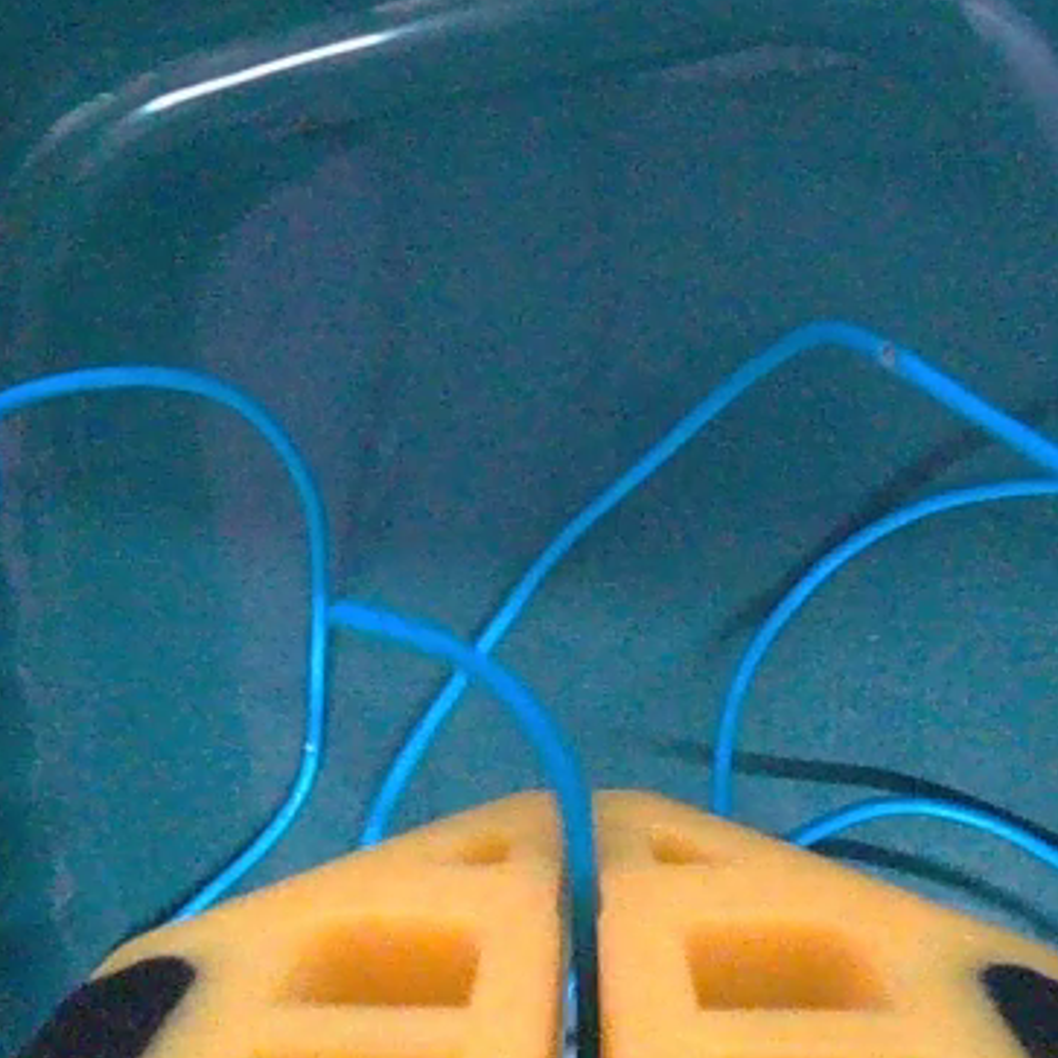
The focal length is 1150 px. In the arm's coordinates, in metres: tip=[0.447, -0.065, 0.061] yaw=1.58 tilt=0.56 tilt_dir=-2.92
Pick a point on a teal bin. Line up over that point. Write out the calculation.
Teal bin: at (429, 85)
Where the gripper would land: (625, 689)
Offset right in the picture ≈ -0.023 m
Offset up in the picture ≈ 0.070 m
Picture right, in the arm's axes = (cos(yaw), sin(yaw)) = (cos(1.58), sin(1.58)) = (-0.009, 1.000)
Picture up, in the arm's axes = (-sin(yaw), cos(yaw)) = (-1.000, -0.009)
Move = offset right × picture right + offset up × picture up = -0.023 × (-0.009, 1.000) + 0.070 × (-1.000, -0.009) = (-0.070, -0.024) m
Target = tip + move = (0.447, -0.065) + (-0.070, -0.024) = (0.377, -0.089) m
Distance to move = √((-0.070)² + (-0.024)²) = 0.074 m
Lined up already (within 0.02 m)? 0.074 ≥ 0.02, so no
